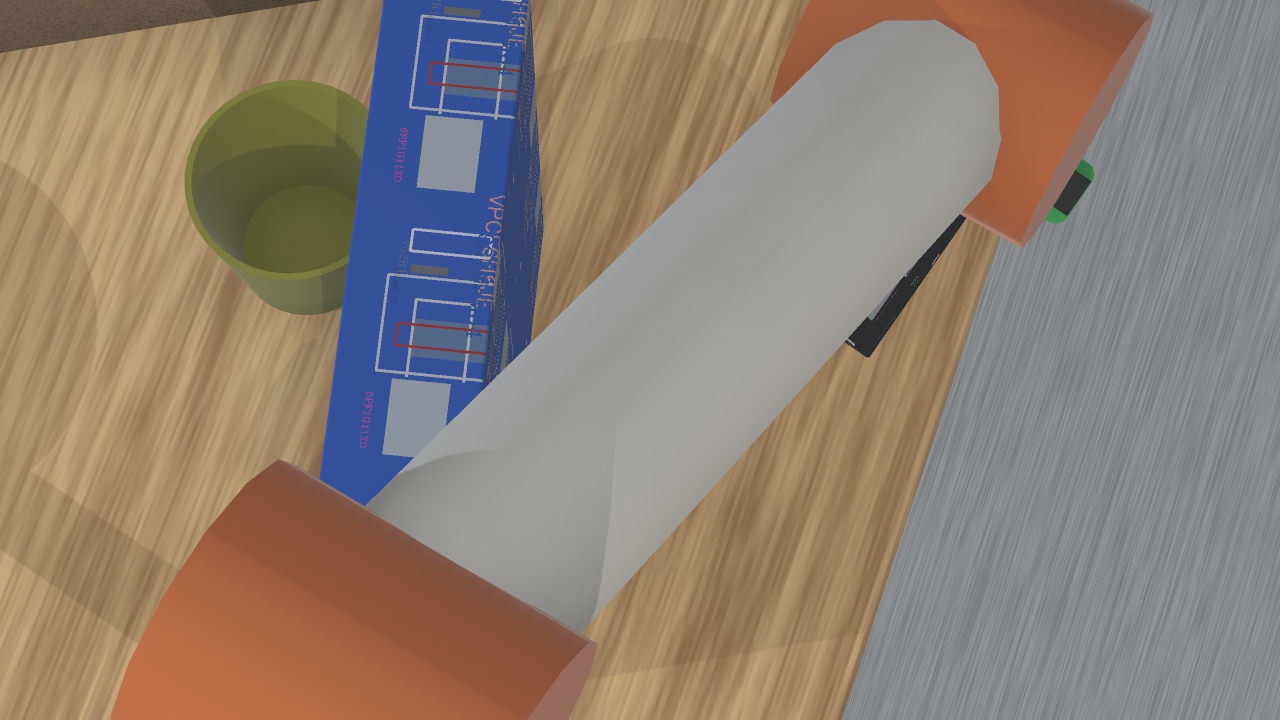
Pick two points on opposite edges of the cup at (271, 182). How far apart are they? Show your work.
Actual size ≈ 9.4 cm
Edge pixels: (256, 294), (285, 80)
Size in pixels = sqrt((285 - 256)^2 + (294 - 80)^2) = 216 px
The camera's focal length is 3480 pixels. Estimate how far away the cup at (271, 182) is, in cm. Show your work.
Distance from the camera = focal length * actual size / size in pixels = 3480 * 9.4 / 216 = 151.4 cm
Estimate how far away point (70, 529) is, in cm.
154.4
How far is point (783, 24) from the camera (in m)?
1.619
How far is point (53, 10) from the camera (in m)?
1.578
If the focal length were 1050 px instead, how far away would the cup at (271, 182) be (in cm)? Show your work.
Distance from the camera = focal length * actual size / size in pixels = 1050 * 9.4 / 216 = 45.7 cm
